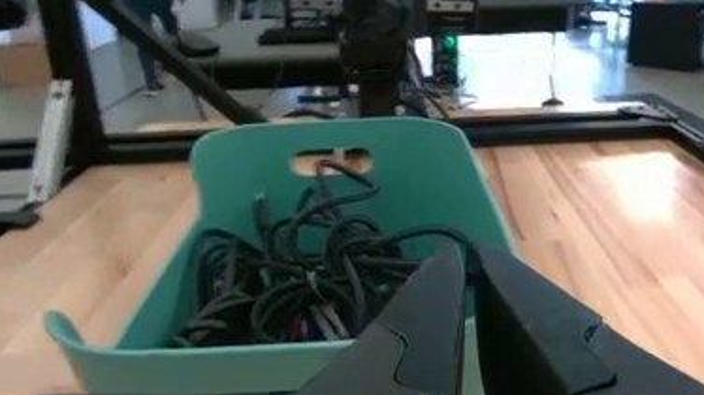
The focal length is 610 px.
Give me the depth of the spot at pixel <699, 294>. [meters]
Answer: 0.422
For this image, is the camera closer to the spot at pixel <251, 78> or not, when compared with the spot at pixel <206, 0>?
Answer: Yes.
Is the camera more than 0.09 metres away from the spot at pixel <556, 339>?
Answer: No.
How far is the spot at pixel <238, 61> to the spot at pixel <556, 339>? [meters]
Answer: 1.074
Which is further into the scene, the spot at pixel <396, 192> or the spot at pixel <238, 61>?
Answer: spot at pixel <238, 61>
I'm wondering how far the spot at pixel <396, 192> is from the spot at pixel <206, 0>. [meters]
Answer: 5.405
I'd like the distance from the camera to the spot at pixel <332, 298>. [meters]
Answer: 0.347
